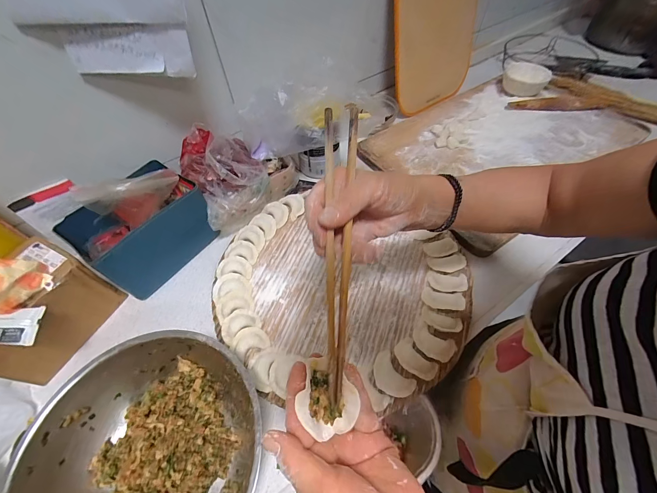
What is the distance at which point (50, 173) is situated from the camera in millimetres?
503

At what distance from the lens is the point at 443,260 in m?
0.51

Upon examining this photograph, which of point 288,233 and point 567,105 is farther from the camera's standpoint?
point 567,105

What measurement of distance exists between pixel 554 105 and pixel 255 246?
0.84 meters

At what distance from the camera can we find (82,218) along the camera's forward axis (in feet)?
1.61

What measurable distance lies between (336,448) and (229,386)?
0.860 feet

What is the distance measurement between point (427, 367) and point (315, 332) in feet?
0.56

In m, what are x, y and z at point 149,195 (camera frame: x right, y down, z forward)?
(-0.299, -0.085, 0.490)

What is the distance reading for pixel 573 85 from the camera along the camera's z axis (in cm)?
83.7

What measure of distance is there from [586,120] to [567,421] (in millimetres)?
841

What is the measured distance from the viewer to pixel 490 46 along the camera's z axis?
1.02 metres

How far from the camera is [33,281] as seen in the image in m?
0.41

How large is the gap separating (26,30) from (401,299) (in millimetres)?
635

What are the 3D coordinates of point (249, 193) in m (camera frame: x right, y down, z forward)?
(-0.154, -0.103, 0.574)

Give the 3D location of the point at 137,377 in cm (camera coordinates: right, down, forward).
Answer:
(-27.3, 18.6, 41.9)

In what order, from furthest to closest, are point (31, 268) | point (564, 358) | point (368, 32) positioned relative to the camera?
point (368, 32) → point (31, 268) → point (564, 358)

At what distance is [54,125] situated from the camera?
0.46 meters

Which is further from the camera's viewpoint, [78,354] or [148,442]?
[78,354]

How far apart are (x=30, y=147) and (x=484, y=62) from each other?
4.082 feet

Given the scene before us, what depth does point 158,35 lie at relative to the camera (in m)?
0.41

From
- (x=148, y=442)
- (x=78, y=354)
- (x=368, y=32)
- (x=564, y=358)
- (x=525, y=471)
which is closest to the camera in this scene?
(x=564, y=358)

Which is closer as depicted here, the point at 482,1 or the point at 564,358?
the point at 564,358

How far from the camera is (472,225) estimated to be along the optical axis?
326 millimetres
